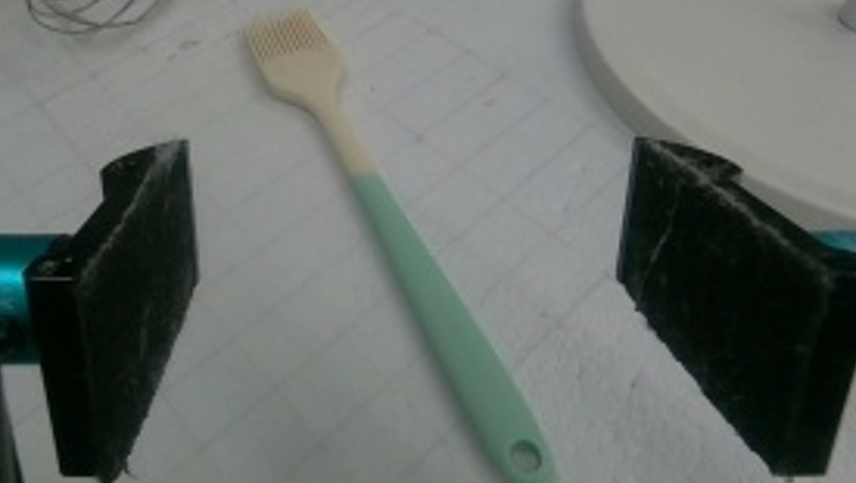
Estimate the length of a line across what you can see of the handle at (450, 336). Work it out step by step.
Real size ≈ 1.4 cm
Edges: (429, 347), (474, 324)
Size in pixels = √((474 − 429)² + (347 − 324)²) = 51 px
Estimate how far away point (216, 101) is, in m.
0.262
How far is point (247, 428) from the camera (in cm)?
17.7
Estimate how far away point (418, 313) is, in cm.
19.4
